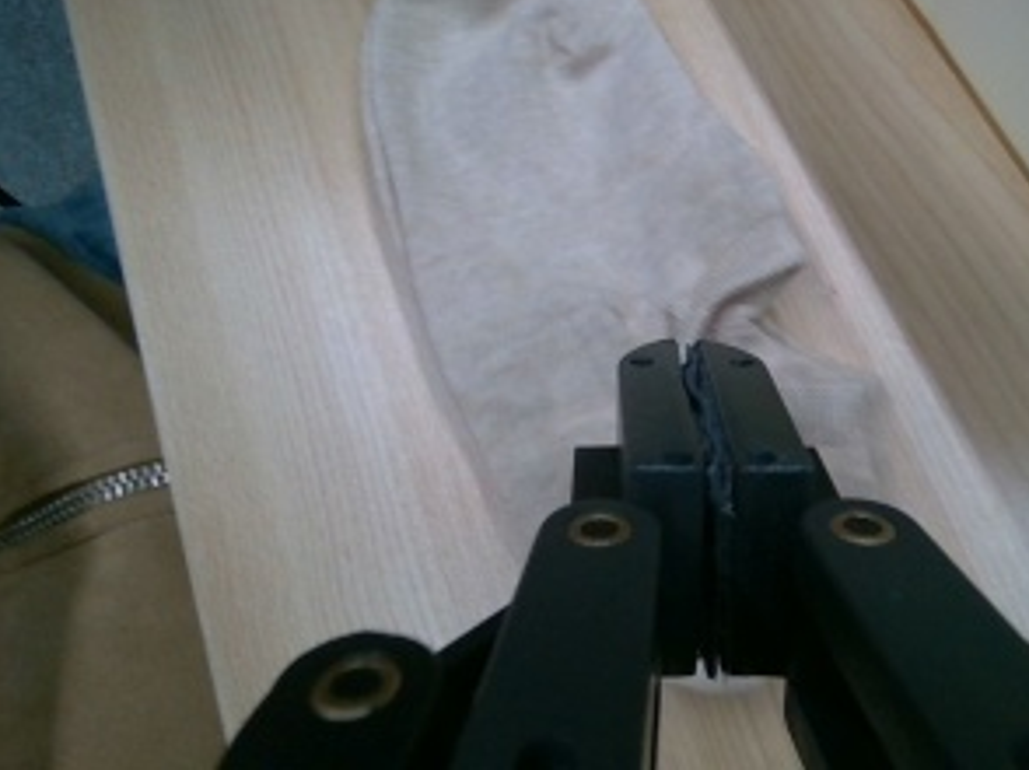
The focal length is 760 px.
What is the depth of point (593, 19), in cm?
18.9
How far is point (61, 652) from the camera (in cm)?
17.8
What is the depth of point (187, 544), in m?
0.173
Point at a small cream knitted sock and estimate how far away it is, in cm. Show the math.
Position in the image: (582, 201)
Edge pixels: (406, 276), (742, 145)
Span in pixels = sqrt((742 - 406)**2 + (276 - 145)**2) = 361 px
Real span ~ 8.0 cm
Distance from the camera = focal length * real span / span in pixels = 760 * 8.0 / 361 = 16.8 cm
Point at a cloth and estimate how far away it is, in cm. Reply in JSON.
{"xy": [43, 656], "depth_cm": 17.7}
